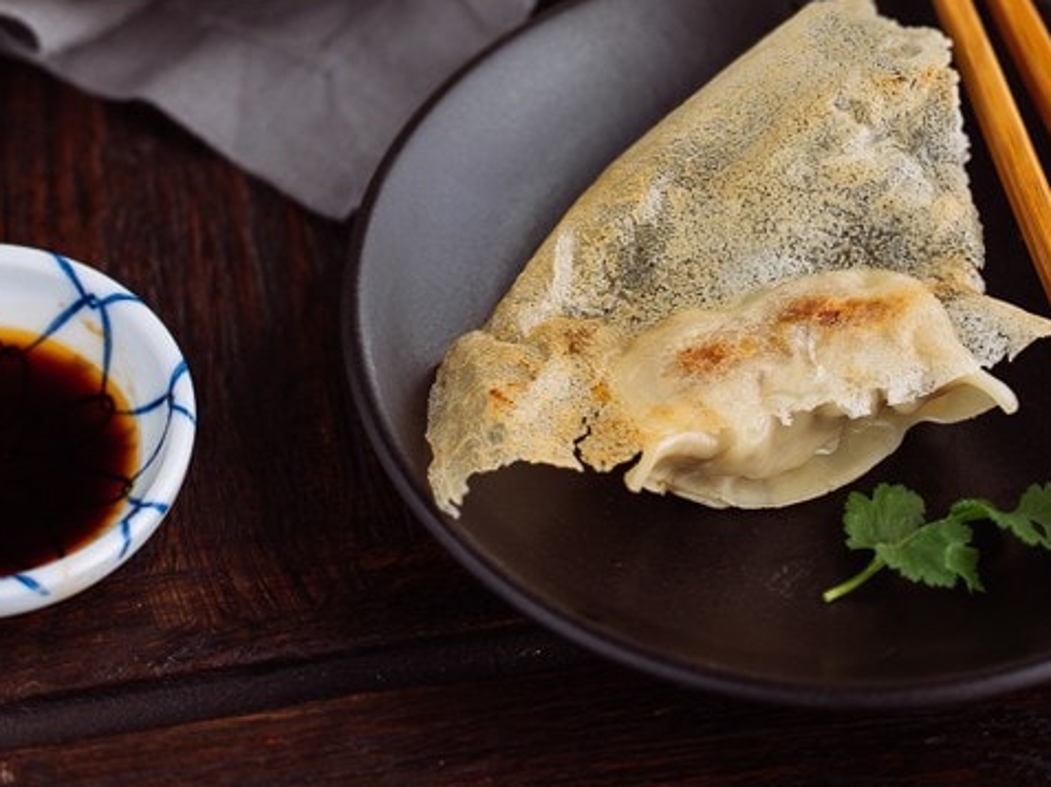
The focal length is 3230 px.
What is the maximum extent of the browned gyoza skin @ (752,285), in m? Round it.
0.11 m
